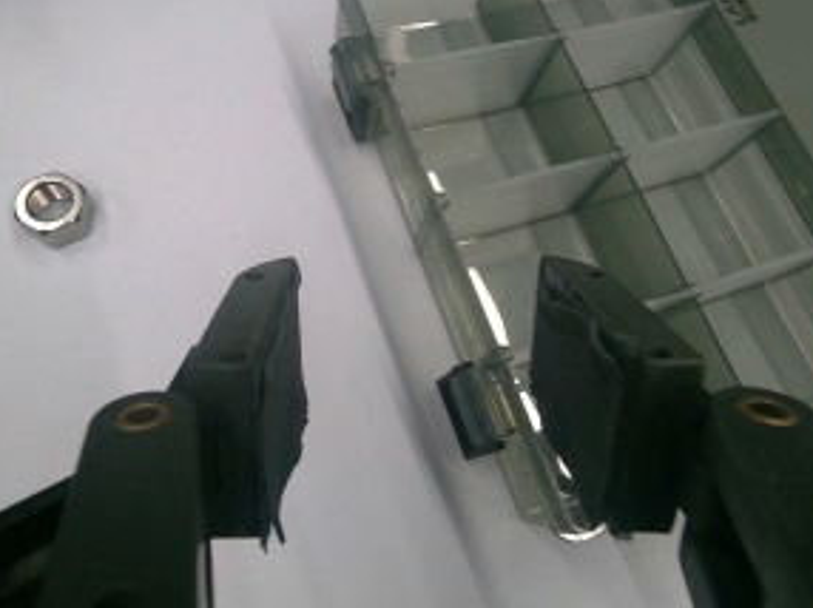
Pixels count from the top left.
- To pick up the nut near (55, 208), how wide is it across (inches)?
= 1.0
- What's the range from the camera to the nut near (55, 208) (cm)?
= 20.8
